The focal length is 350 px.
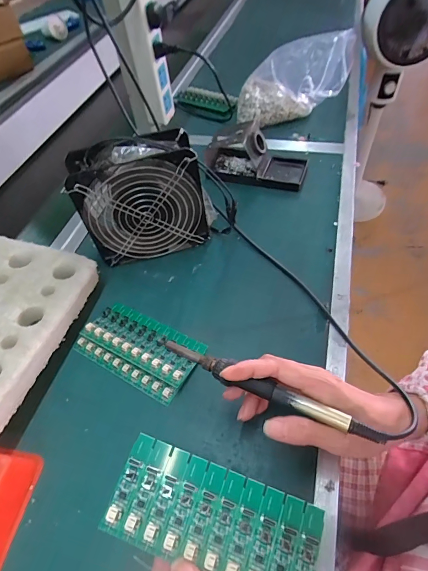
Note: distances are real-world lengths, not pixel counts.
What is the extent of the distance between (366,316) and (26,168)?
1.196 metres

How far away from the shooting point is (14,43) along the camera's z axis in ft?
3.048

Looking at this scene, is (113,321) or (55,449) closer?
(55,449)

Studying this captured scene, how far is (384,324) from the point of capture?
4.422 feet

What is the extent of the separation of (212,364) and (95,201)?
23.2 cm

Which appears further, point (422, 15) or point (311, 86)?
point (422, 15)

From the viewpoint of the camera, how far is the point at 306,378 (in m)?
0.281

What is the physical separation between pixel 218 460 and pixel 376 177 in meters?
1.777

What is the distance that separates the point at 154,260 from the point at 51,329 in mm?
167

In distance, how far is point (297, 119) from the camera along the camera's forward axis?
0.692 m

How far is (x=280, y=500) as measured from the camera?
0.234m

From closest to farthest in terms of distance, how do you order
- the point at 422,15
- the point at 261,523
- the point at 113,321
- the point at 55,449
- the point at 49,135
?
the point at 261,523 < the point at 55,449 < the point at 113,321 < the point at 49,135 < the point at 422,15

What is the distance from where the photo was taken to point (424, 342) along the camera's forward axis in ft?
4.457

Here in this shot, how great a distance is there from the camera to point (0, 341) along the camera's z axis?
1.161 feet

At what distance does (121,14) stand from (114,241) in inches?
13.58

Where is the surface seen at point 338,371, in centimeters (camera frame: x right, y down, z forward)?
(13.0, 9.0, 36.1)

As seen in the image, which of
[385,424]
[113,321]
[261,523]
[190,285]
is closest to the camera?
[261,523]

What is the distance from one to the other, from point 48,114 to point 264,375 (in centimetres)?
52.1

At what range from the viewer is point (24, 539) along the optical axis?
0.297 metres

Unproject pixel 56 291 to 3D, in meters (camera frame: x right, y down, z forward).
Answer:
(-0.181, 0.007, 0.400)

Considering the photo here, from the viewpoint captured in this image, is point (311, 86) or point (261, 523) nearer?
point (261, 523)

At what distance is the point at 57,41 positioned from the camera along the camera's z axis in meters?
1.187

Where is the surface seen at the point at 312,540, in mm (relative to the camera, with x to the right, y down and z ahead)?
(63, 164, 223)
